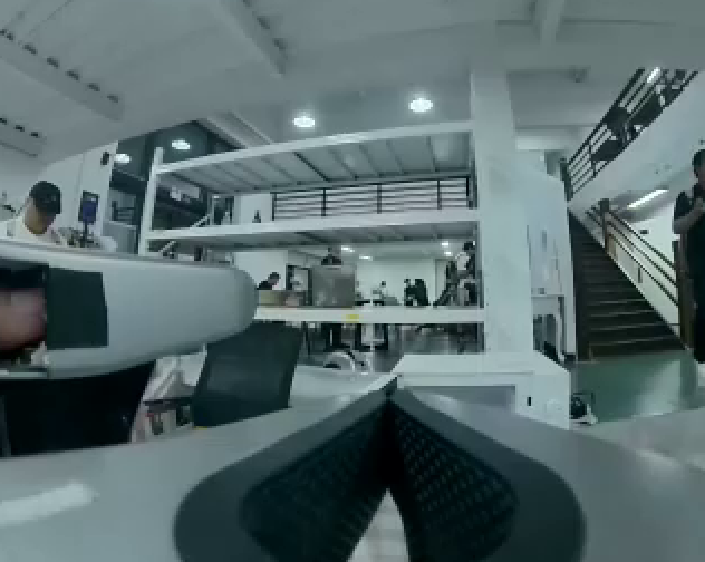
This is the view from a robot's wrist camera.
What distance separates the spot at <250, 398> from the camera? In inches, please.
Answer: Roughly 51.0 inches from the viewpoint.
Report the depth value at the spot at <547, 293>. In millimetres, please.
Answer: I'd estimate 3351 millimetres.
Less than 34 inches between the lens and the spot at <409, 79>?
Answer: No.
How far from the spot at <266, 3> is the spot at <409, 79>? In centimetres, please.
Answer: It's about 109.4 centimetres.
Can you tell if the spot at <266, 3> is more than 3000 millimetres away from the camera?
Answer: No.
